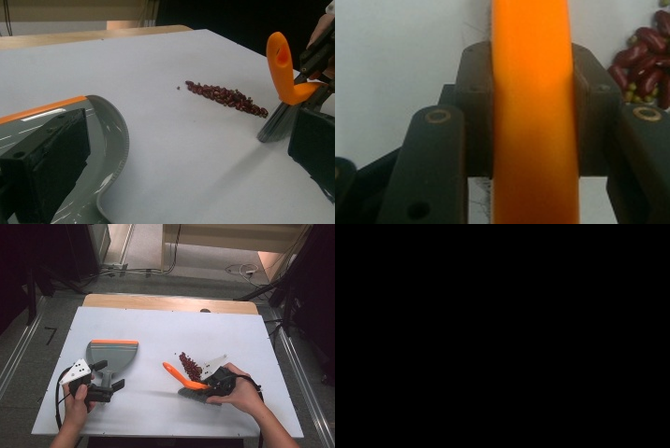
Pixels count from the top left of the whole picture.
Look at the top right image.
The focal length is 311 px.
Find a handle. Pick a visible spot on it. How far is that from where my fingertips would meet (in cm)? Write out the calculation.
Where the fingertips would meet: at (525, 89), depth ~ 11.2 cm
Handle: at (532, 7), depth ~ 8.9 cm
Forward = object depth - fingertip depth = 8.9 - 11.2 = -2.3 cm
Right of the fingertips ~ 0.0 cm
Down from the fingertips ~ -2.5 cm
Straight-line distance = sqrt(forward**2 + right**2 + down**2) = sqrt((-2.3)**2 + 0.0**2 + (-2.5)**2) = 3.4 cm
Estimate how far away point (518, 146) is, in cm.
7.8
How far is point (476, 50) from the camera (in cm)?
10.3
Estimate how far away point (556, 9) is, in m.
0.090
